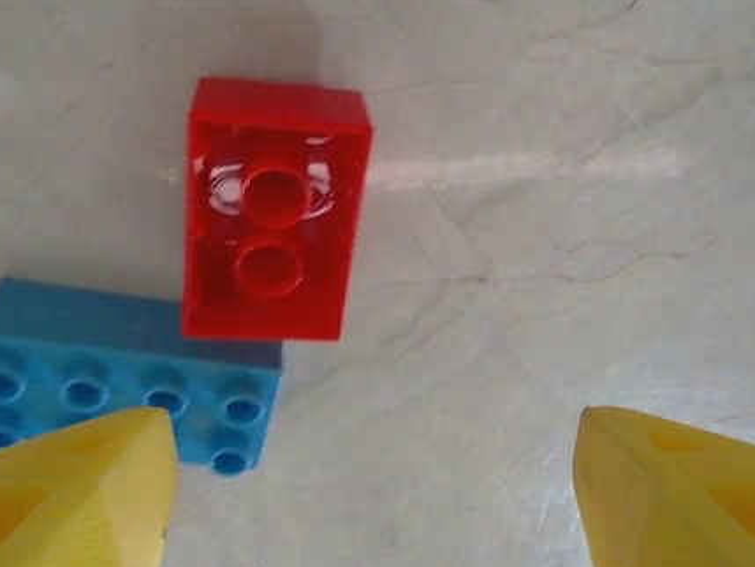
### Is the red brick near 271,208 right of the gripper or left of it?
Left.

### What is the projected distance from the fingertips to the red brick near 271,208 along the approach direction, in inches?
Around 1.8 inches to go.

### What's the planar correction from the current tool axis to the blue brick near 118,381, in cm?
The gripper should go 5.3 centimetres left and 2.8 centimetres down.

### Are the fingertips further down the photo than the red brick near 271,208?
Yes.

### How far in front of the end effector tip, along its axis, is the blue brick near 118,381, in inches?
The blue brick near 118,381: 1.7 inches.

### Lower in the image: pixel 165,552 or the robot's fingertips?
Pixel 165,552 is lower in the image.

